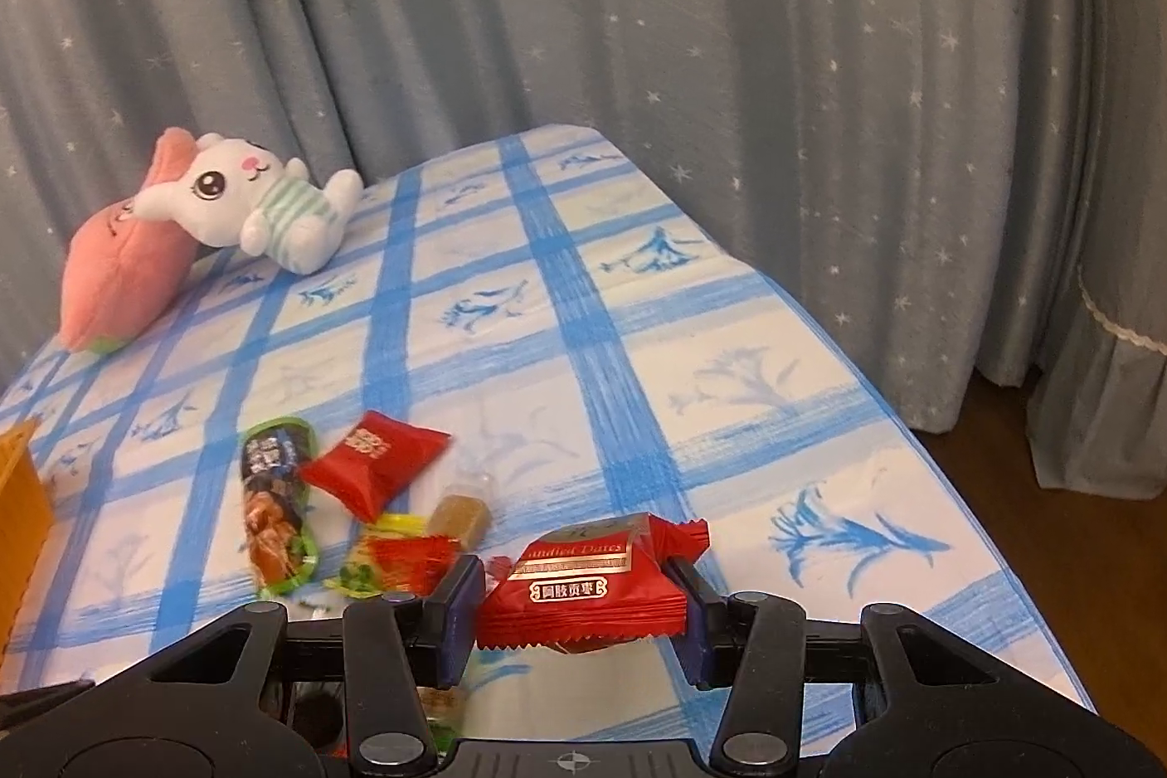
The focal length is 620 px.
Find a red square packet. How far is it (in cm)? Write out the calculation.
Position in the image: (382, 455)
Edges: (350, 431), (406, 486)
Span in pixels = √((406 - 350)² + (486 - 431)²) = 78 px
True span ≈ 3.6 cm
Depth = focal length · true span / span in pixels = 620 · 3.6 / 78 = 28.6 cm
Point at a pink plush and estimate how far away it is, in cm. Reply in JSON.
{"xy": [124, 272], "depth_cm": 45.9}
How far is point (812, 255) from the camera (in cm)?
100.6
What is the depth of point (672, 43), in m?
0.668
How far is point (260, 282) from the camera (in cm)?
52.6
